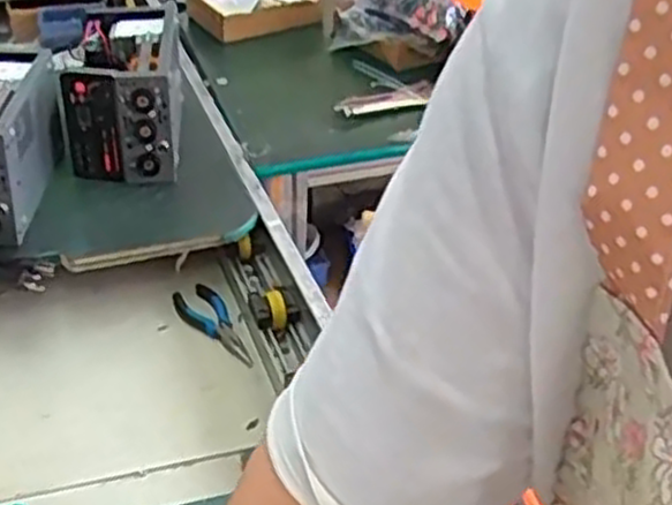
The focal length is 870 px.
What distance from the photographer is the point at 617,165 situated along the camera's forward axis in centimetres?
23.2

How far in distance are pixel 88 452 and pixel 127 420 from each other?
0.196ft

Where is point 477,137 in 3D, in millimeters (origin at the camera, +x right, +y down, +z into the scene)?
(40, -33, 264)

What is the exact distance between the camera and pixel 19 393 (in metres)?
0.945

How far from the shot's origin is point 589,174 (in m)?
0.238

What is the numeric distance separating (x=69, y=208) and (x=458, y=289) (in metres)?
0.954

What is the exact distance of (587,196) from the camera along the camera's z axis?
0.784ft

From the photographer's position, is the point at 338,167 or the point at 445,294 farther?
the point at 338,167

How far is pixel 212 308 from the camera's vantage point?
107.1 centimetres

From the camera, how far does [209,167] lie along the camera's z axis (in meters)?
1.405

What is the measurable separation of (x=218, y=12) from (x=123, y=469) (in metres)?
1.041

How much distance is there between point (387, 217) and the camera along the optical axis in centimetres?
30.9

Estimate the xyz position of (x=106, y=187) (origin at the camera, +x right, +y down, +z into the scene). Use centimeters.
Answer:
(-32.1, -9.2, 119.1)

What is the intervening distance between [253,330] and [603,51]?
2.798 ft

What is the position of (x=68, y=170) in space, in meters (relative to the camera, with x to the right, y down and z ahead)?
(-0.389, -0.121, 1.236)

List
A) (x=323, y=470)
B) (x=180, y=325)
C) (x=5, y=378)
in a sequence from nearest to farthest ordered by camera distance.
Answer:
(x=323, y=470) < (x=5, y=378) < (x=180, y=325)

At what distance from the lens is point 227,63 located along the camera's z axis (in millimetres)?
1530

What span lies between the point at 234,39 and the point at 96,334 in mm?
777

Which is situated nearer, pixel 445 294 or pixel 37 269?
pixel 445 294

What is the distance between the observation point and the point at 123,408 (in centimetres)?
94.0

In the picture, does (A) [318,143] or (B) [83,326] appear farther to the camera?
(A) [318,143]

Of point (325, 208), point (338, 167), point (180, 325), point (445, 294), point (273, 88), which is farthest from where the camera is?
point (325, 208)

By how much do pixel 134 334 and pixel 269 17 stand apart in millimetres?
851
